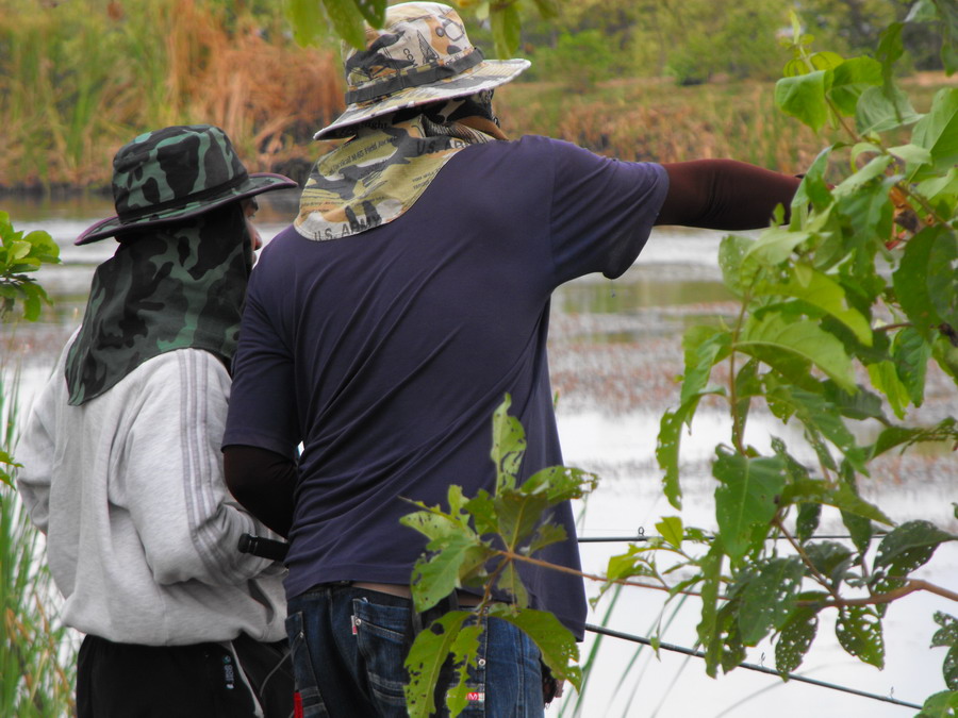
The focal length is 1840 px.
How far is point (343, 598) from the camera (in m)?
2.606
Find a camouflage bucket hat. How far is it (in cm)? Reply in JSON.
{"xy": [177, 178], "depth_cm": 294.5}
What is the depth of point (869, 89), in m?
1.879
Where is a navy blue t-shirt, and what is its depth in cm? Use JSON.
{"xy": [428, 349], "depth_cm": 257.8}
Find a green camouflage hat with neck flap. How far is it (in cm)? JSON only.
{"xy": [167, 257], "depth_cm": 294.3}
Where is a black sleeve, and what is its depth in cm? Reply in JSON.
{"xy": [724, 195], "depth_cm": 262.4}
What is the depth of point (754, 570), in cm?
192.0
